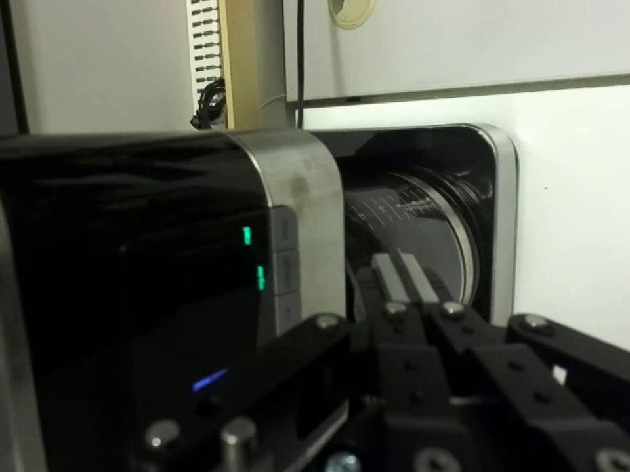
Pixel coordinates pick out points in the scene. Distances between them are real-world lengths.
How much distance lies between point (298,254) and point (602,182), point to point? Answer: 27.1 cm
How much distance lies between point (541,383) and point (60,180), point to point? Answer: 12.3 cm
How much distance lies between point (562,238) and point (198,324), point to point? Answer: 31.2 cm
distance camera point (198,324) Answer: 15.1 cm
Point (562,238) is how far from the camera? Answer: 36.8 cm
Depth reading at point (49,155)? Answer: 12.7 cm
